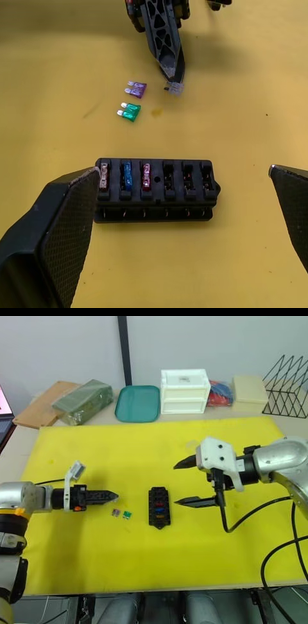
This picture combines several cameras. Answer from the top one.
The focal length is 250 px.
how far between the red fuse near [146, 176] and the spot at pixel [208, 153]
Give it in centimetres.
7.8
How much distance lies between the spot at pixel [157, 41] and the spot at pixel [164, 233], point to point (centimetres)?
17.9
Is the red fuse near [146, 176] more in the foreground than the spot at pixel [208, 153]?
yes
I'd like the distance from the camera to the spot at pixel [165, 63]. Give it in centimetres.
24.9
